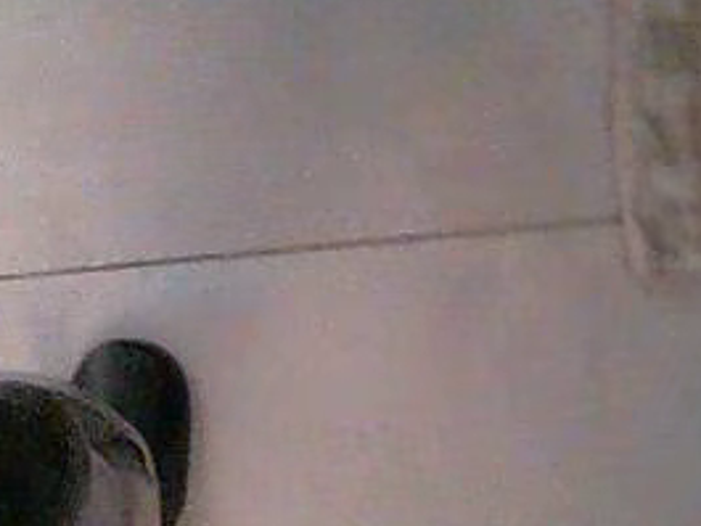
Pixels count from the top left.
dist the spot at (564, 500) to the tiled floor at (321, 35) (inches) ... 11.8
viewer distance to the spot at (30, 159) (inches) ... 23.4
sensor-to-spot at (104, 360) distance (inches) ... 23.0
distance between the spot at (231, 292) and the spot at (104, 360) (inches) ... 3.2
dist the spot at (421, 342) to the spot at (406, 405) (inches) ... 1.5
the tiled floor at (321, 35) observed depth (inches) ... 23.9
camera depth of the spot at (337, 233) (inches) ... 24.0
